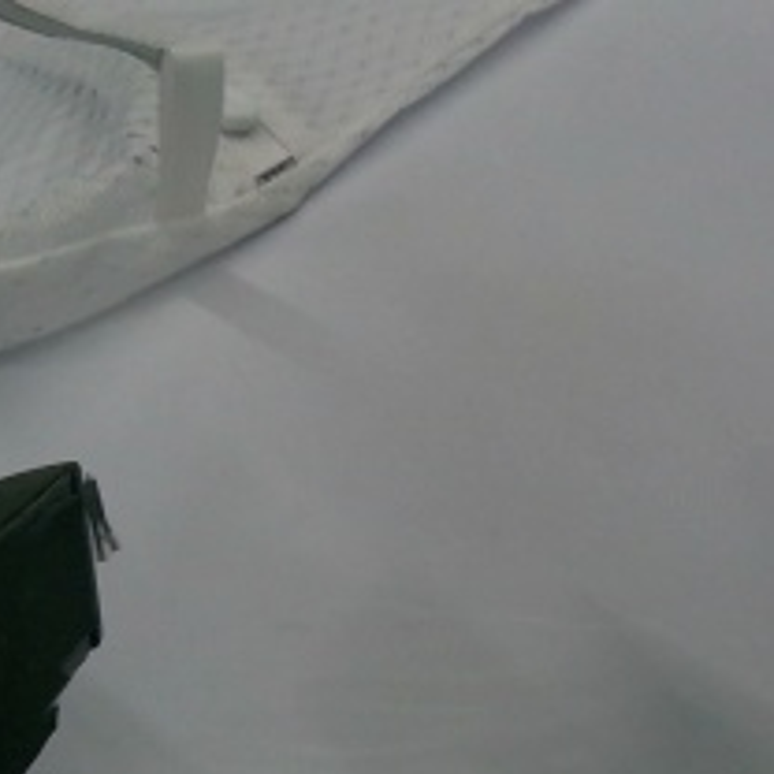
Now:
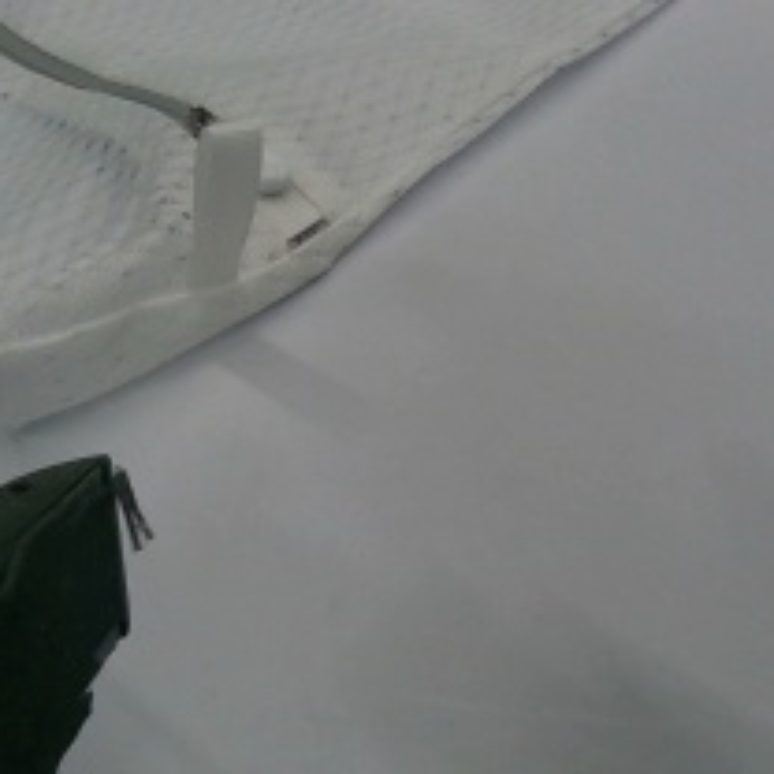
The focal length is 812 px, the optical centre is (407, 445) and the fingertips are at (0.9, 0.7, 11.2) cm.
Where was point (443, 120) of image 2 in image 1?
[411, 65]
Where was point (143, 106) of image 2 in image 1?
[113, 50]
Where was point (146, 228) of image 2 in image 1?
[115, 161]
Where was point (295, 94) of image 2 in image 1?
[265, 39]
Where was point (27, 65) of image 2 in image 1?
[1, 16]
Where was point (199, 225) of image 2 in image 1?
[165, 156]
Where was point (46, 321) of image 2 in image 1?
[15, 247]
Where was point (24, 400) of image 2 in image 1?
out of view
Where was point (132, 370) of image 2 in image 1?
[101, 300]
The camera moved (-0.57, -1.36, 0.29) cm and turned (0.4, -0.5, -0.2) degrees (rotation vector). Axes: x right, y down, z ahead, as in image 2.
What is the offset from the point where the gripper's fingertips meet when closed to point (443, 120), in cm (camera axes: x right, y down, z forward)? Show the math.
Same point in image 1: (411, 65)
Lens distortion: small
Without the rotation = (411, 65) rotated by (-0.4, 0.5, 0.2) degrees = (419, 72)
Disparity in y = 72 - 120 = -48 px
Pixels from centre = 72 - 445 = -373 px
Depth = (focal length * move down - pixels from centre * move ahead) / disparity = (812 * (-1.36) - (-373) * 0.29) / (-48) = (-1104.32 - (-108.17)) / (-48) = -996.15 / (-48) = 20.8 cm
Right of the camera = (x - centre x) * depth / focal length = (443 - 407) * 20.8 / 812 = 0.9 cm
Down from the camera = (y - centre y) * depth / focal length = (120 - 445) * 20.8 / 812 = -8.3 cm
Offset = (right, down, depth) - fingertips = (0.9, -8.3, 20.8) - (0.9, 0.7, 11.2) = (0.0, -9.0, 9.6) cm
Between the fingers? no
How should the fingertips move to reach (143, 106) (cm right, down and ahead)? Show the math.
Same point in image 1: (113, 50)
Lens distortion: small
Without the rotation = (113, 50) rotated by (-0.4, 0.5, 0.2) degrees = (123, 57)
Disparity in y = 57 - 106 = -49 px
Pixels from centre = 57 - 445 = -388 px
Depth = (focal length * move down - pixels from centre * move ahead) / disparity = (812 * (-1.36) - (-388) * 0.29) / (-49) = (-1104.32 - (-112.52)) / (-49) = -991.8 / (-49) = 20.2 cm
Right of the camera = (x - centre x) * depth / focal length = (143 - 407) * 20.2 / 812 = -6.6 cm
Down from the camera = (y - centre y) * depth / focal length = (106 - 445) * 20.2 / 812 = -8.4 cm
Offset = (right, down, depth) - fingertips = (-6.6, -8.4, 20.2) - (0.9, 0.7, 11.2) = (-7.5, -9.1, 9.0) cm
Between the fingers? no
